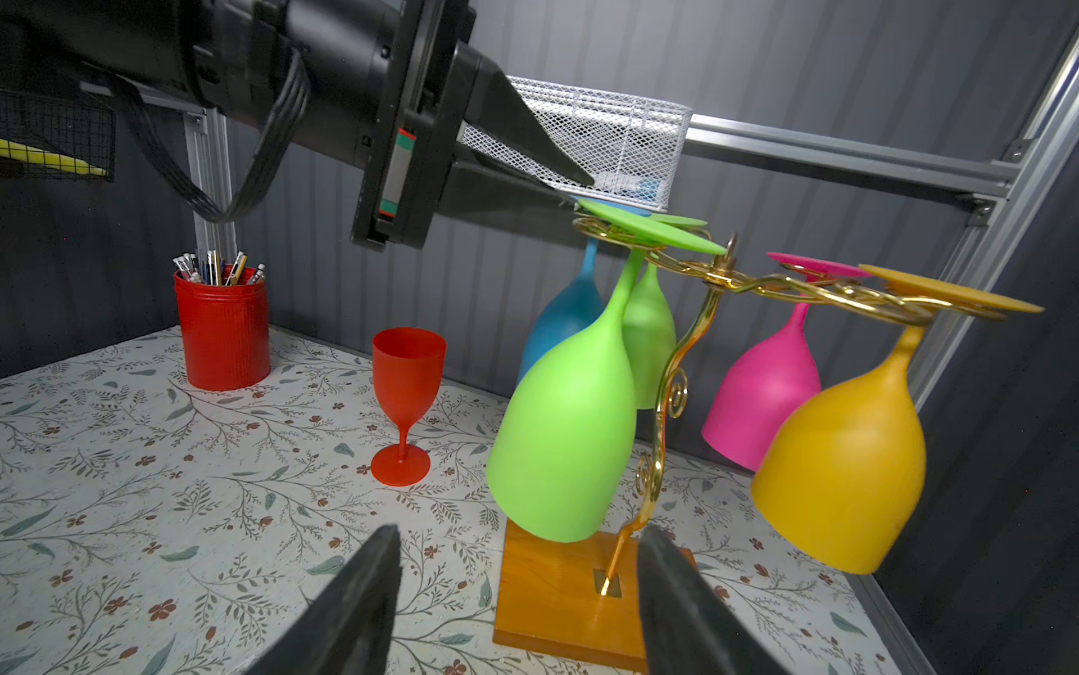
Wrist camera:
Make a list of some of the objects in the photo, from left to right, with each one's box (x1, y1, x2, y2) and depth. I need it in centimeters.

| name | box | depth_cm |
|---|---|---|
| red wine glass | [371, 327, 447, 487] | 40.2 |
| white wire basket | [462, 77, 692, 211] | 45.4 |
| green wine glass | [487, 250, 644, 542] | 20.7 |
| green wine glass | [623, 264, 677, 410] | 35.0 |
| pink wine glass | [702, 253, 871, 471] | 31.5 |

